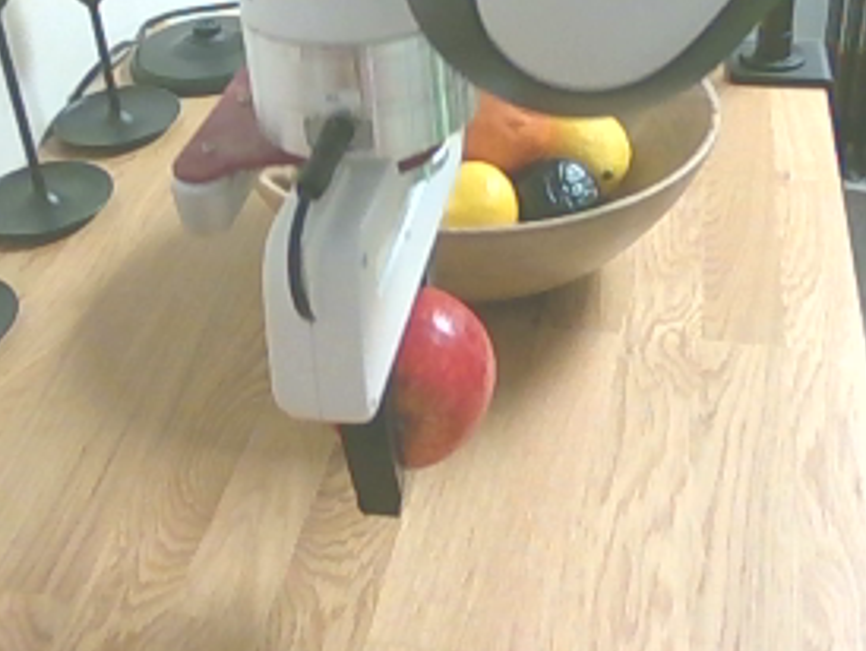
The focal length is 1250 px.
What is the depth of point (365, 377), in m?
0.436
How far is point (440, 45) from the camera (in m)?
0.362
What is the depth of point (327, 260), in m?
0.422
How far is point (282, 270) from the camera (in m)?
0.425
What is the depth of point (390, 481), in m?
0.538
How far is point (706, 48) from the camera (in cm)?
33.8
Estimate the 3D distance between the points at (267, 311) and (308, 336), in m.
0.017
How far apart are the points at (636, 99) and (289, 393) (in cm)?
17.3
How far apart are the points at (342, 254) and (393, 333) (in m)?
0.065
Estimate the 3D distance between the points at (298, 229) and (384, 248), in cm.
6.5
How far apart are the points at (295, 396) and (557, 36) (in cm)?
18.0
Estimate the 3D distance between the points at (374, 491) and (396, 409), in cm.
5.1
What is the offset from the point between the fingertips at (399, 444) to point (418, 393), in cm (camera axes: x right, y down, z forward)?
0.9, -1.9, 2.1
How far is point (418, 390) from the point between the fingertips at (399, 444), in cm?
3.0
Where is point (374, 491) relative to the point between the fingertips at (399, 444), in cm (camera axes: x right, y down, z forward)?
-1.1, 1.3, -3.3
